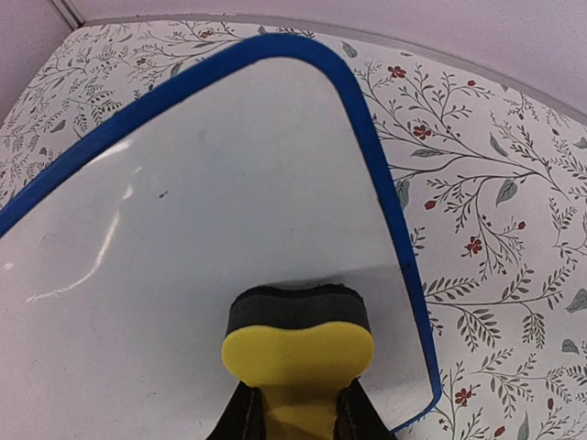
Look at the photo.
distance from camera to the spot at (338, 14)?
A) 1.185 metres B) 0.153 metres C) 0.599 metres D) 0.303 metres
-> D)
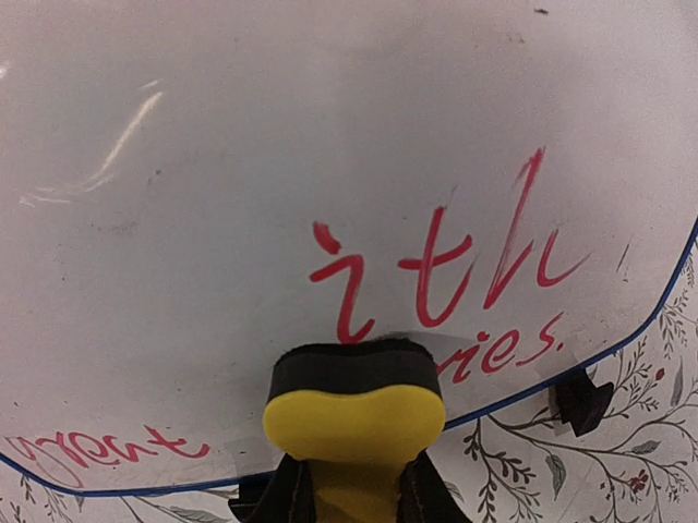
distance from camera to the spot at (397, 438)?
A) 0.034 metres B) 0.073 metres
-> B)
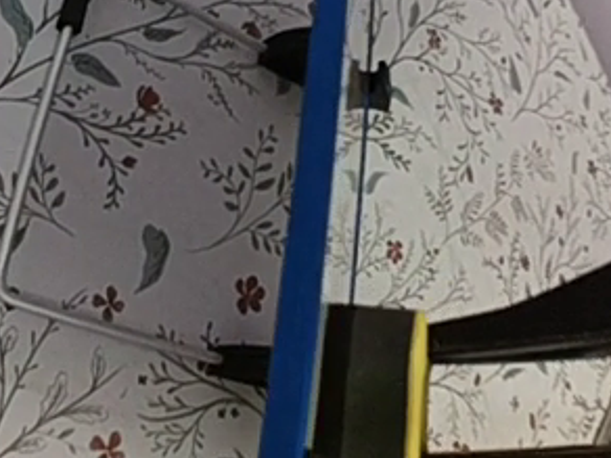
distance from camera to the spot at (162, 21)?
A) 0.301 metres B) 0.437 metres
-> A)
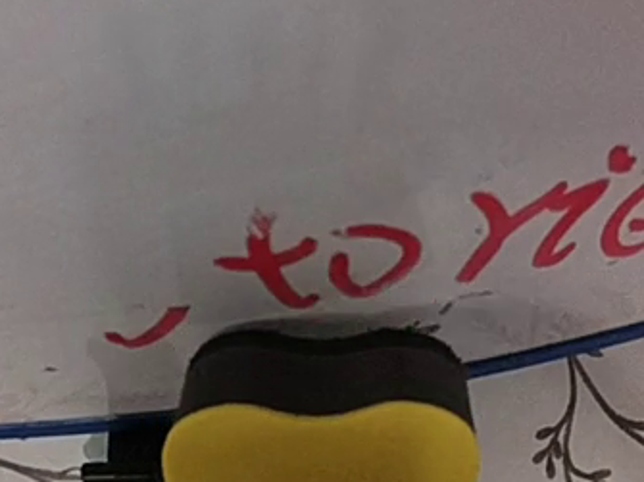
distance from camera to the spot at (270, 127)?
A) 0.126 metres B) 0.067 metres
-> B)
